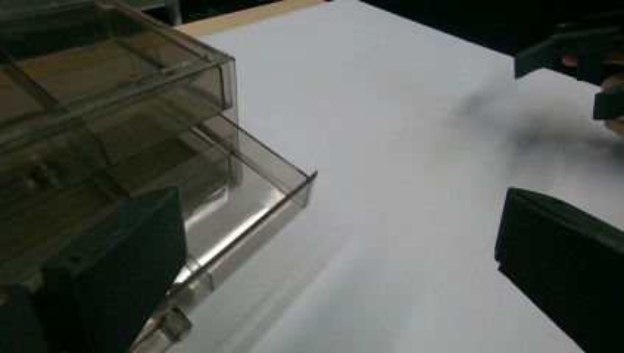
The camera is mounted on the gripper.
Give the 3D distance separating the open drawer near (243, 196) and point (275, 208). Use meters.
0.088m.
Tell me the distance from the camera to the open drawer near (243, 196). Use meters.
0.244m.
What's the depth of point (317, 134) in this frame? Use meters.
0.309m.
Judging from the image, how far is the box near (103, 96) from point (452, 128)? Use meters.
0.318m.
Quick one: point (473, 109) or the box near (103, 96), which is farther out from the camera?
Point (473, 109).
